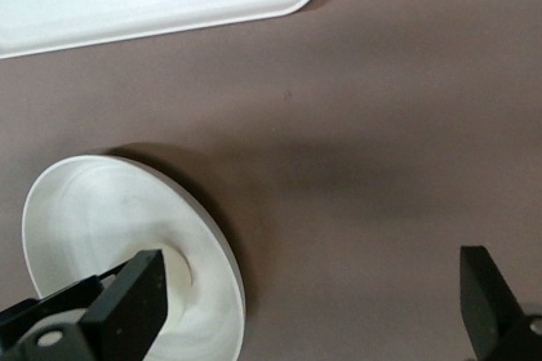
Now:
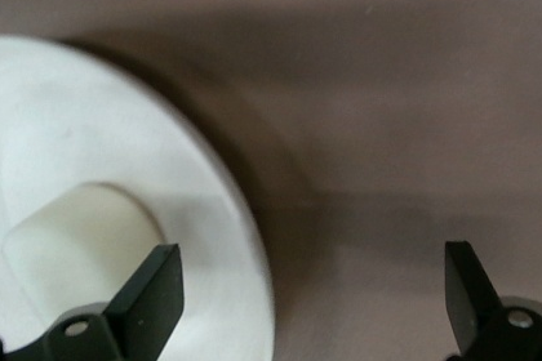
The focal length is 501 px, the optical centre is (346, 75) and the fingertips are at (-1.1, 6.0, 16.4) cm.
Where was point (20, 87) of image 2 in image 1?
[93, 177]
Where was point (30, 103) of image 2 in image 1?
[99, 186]
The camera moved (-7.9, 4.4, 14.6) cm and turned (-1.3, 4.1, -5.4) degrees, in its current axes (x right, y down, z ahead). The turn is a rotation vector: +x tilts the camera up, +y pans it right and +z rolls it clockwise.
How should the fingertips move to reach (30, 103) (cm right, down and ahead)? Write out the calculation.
Same point in image 1: (99, 186)
Lens distortion: small
Corrected for the turn = (99, 186) rotated by (1.3, -4.1, 5.4) degrees = (45, 152)
Disparity in y = 152 − 103 = 49 px
Pixels from centre = 152 − 75 = 77 px
Depth = (focal length × move down − pixels from centre × move ahead) ÷ disparity = (501 × 4.4 − 77 × 14.6) ÷ 49 = (2204.4 − 1124.2) ÷ 49 = 1080.2 ÷ 49 = 22.0 cm
Right of the camera = (x − centre x) × depth ÷ focal length = (30 − 346) × 22.0 ÷ 501 = -13.9 cm
Down from the camera = (y − centre y) × depth ÷ focal length = (103 − 75) × 22.0 ÷ 501 = 1.2 cm
From the fingertips = (right, down, depth) − fingertips = (-13.9, 1.2, 22.0) − (-1.1, 6.0, 16.4) = (-12.8, -4.8, 5.6) cm
If I closed now, would that point be between the fingertips? no
